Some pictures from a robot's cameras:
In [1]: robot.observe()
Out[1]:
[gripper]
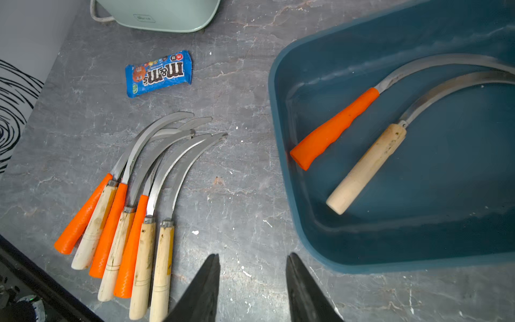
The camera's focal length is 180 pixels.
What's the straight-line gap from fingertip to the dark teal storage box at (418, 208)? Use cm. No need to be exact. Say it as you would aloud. Twenty-four centimetres
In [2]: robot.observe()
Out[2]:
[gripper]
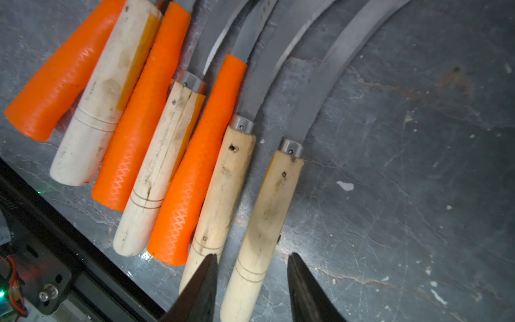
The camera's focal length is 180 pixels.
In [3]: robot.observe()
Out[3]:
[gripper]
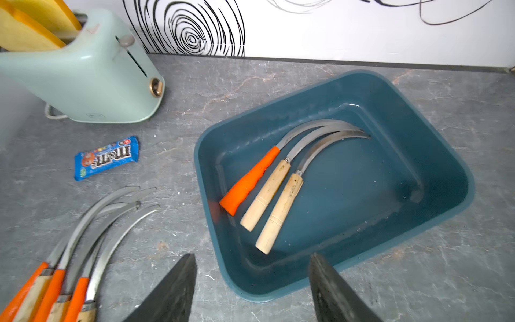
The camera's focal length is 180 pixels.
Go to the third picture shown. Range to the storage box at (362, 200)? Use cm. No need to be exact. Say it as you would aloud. Thirty centimetres
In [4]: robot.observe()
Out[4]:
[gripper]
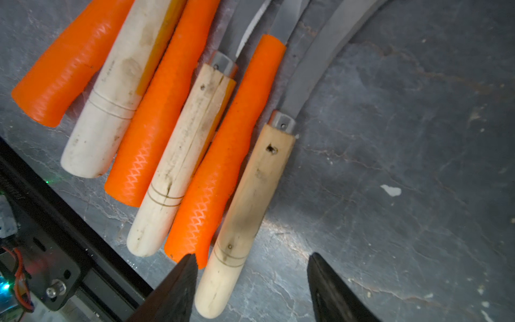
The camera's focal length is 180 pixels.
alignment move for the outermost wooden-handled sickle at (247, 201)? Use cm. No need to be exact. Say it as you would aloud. Zero centimetres left / two centimetres up
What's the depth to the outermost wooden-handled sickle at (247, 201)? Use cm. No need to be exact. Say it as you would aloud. Ten centimetres
